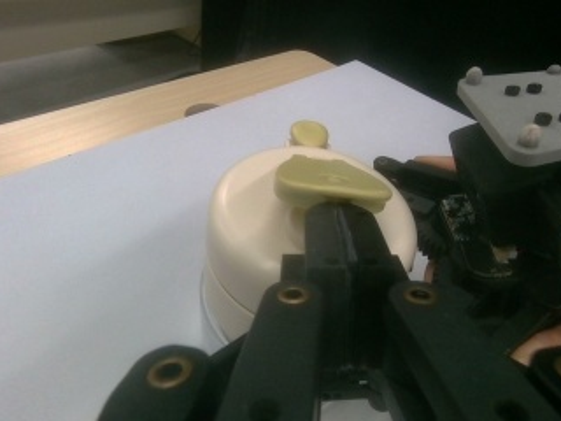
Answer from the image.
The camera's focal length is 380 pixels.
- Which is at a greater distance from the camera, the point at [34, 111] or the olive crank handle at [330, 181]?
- the point at [34, 111]
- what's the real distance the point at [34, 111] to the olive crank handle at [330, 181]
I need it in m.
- 1.576 m
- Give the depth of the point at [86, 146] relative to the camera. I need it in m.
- 0.353 m
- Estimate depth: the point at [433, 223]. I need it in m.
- 0.167 m
